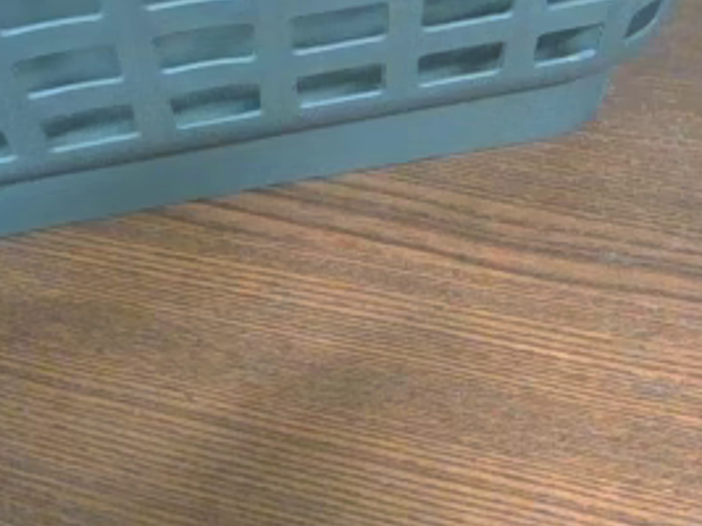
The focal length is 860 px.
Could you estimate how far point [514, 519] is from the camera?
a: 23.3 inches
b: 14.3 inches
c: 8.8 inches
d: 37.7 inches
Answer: c
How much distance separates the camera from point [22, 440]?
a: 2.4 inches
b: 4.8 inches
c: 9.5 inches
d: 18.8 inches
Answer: c
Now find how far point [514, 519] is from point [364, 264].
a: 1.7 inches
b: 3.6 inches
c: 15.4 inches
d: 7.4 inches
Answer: b
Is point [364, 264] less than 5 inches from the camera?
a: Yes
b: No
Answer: b
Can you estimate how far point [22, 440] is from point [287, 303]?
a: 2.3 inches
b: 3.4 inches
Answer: b
